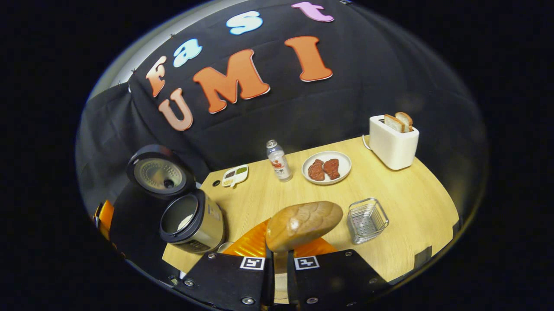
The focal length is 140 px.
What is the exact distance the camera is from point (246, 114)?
26.13 inches

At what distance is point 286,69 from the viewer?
0.51m

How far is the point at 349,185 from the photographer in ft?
1.40

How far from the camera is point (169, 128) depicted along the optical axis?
28.09 inches

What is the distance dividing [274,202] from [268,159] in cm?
34.6

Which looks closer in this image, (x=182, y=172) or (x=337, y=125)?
(x=182, y=172)

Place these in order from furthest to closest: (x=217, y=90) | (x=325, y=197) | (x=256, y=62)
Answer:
(x=217, y=90)
(x=256, y=62)
(x=325, y=197)

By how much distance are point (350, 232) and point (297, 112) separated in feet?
1.98

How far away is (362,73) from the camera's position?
1.541 feet

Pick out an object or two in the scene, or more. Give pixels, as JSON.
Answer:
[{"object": "table", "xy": [407, 203]}]

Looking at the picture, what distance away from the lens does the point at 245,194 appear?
1.893 ft

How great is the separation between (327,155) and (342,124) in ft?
0.76

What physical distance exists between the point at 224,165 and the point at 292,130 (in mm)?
527

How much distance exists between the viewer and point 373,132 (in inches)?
18.12

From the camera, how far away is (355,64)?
0.45 metres

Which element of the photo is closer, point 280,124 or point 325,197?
point 325,197

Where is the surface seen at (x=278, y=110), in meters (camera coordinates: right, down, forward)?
(0.005, -0.263, 0.643)

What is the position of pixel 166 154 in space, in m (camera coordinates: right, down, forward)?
(-0.306, -0.012, 0.292)
